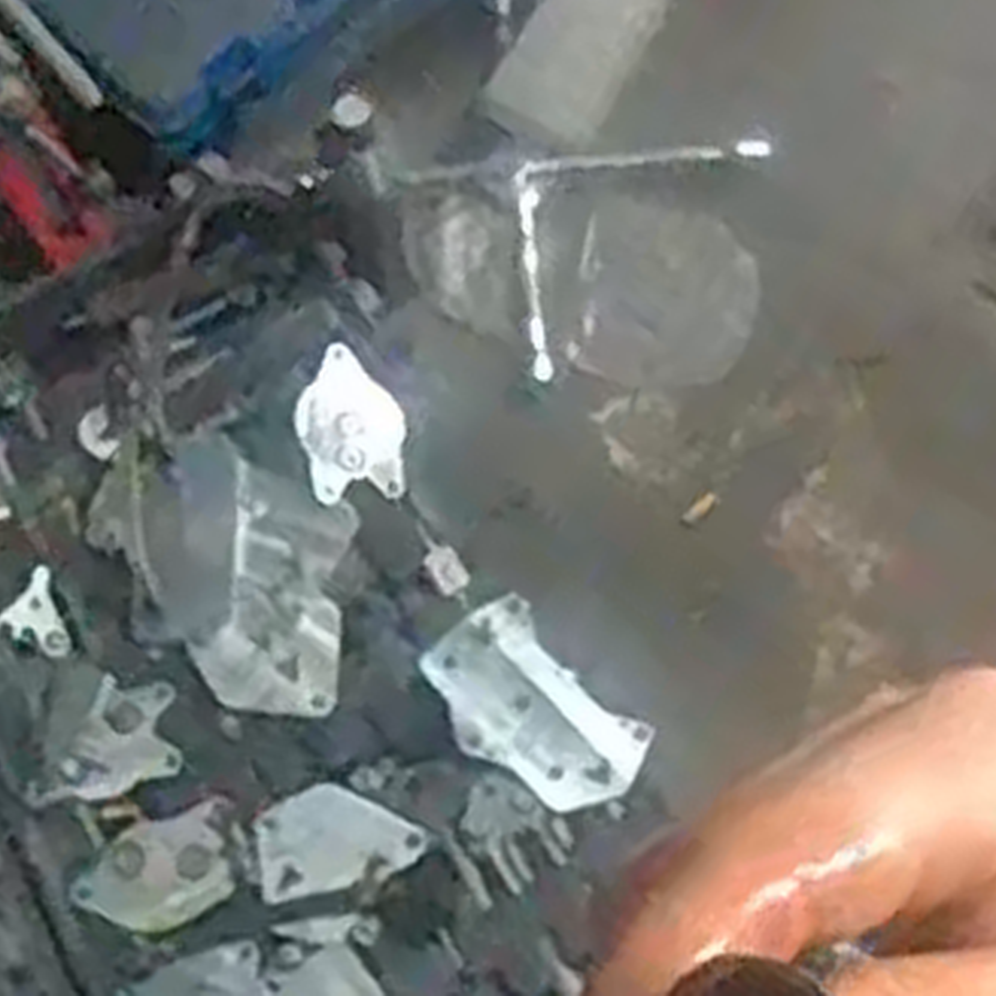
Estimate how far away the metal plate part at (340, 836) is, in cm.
133.3
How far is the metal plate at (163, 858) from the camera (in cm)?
133.3
